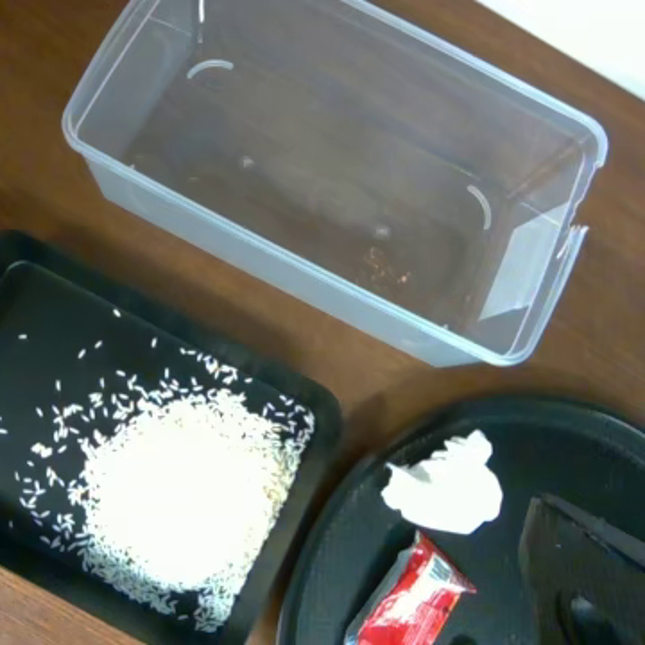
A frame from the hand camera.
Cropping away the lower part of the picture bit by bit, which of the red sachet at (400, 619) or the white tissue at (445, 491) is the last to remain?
the white tissue
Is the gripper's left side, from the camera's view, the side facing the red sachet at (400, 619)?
no
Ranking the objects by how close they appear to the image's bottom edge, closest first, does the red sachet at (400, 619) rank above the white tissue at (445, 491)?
yes
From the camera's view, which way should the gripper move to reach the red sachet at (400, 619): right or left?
right
